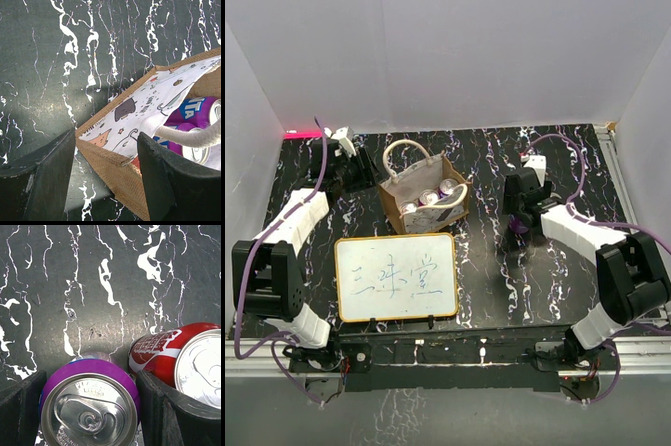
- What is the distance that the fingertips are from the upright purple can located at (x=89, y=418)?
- 1.7 inches
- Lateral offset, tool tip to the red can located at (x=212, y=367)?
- 2.8 inches right
